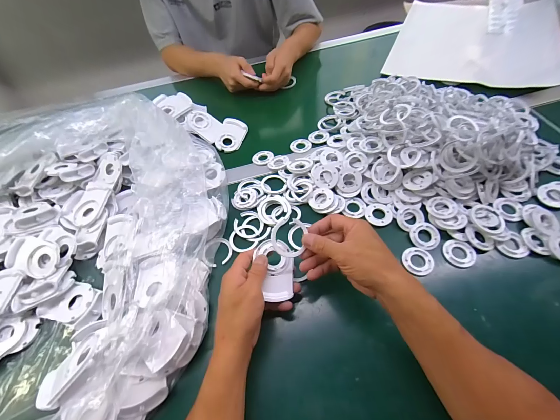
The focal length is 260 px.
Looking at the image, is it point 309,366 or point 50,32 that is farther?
point 50,32

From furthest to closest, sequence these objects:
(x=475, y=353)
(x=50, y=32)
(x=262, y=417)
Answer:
(x=50, y=32)
(x=262, y=417)
(x=475, y=353)

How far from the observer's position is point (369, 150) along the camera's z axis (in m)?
0.47

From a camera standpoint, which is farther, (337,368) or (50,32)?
(50,32)

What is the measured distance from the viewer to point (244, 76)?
25.38 inches

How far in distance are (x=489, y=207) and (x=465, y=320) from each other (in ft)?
0.61

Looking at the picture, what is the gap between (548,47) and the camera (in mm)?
592

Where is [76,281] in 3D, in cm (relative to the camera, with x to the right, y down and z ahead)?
(-32.7, 11.5, 42.4)

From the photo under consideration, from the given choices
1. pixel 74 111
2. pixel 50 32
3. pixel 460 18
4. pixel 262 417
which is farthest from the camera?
pixel 50 32

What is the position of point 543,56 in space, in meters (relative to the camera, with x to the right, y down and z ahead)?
(0.598, -0.348, 0.599)

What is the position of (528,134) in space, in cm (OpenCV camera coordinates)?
(41.2, -12.5, 43.7)

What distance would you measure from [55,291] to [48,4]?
1710 millimetres

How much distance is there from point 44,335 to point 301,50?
32.09 inches

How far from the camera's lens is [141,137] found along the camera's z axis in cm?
50.4

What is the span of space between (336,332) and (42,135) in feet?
2.05

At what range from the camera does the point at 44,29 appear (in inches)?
54.49

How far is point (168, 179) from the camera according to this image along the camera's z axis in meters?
0.44

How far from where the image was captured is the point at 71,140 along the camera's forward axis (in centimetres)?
52.7

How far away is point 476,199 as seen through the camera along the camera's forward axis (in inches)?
17.13

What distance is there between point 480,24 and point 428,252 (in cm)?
76.0

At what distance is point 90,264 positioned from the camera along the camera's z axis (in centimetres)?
44.8

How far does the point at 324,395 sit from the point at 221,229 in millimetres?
284

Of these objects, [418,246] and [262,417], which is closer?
[262,417]
